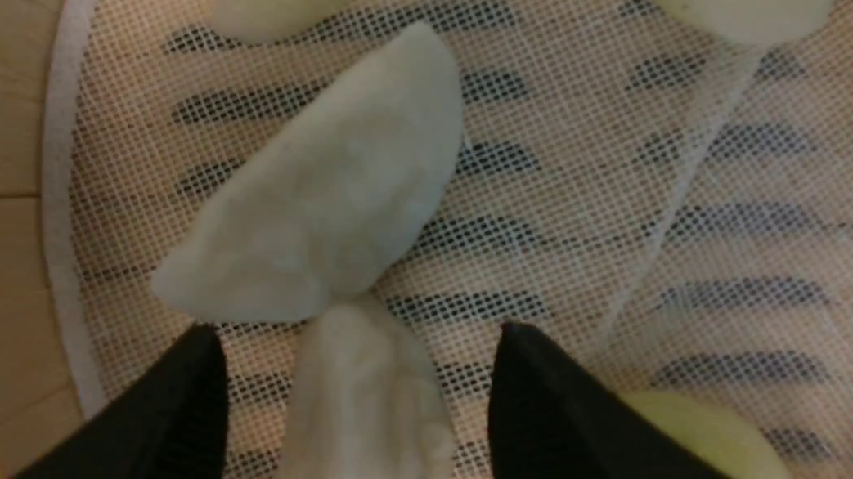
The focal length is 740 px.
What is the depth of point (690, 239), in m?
0.13
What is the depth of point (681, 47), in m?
0.13
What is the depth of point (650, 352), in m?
0.13
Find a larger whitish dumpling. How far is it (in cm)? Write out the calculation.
Location: (307, 224)
Opposite edges: (273, 138), (390, 264)
Size in the image = sqrt((390 - 273)**2 + (264 - 138)**2) = 172 px
Real size ~ 2.9 cm
Depth = focal length * real size / size in the image = 740 * 2.9 / 172 = 12.5 cm
